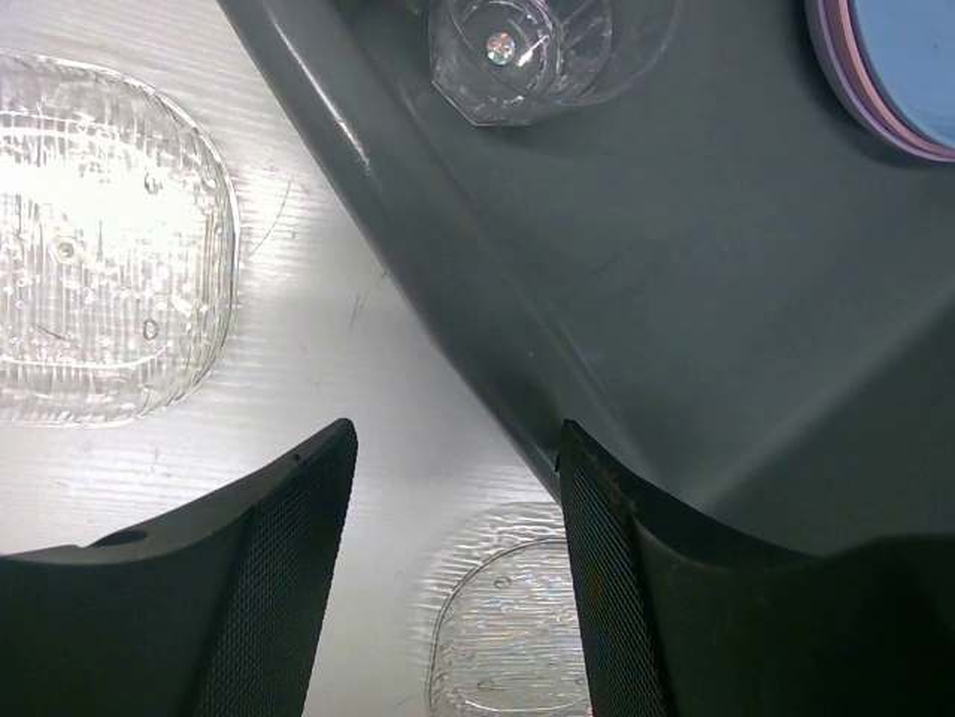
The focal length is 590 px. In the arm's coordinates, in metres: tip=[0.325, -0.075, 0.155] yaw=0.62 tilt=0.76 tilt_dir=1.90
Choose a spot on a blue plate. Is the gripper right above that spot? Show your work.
Blue plate: at (906, 38)
Where the gripper would land: (389, 351)
Error right in the picture ≈ 0.239 m
Error up in the picture ≈ 0.150 m
Picture right, in the arm's axes = (cos(yaw), sin(yaw)) = (cos(0.62), sin(0.62)) = (0.814, 0.581)
Picture up, in the arm's axes = (-sin(yaw), cos(yaw)) = (-0.581, 0.814)
Move = error right · picture right + error up · picture up = 0.239 · (0.814, 0.581) + 0.150 · (-0.581, 0.814) = (0.107, 0.261) m
New position = tip + move = (0.325, -0.075) + (0.107, 0.261) = (0.432, 0.186) m
Length of the move = √(0.107² + 0.261²) = 0.282 m
Lined up (within 0.02 m)? 0.282 ≥ 0.02, so no
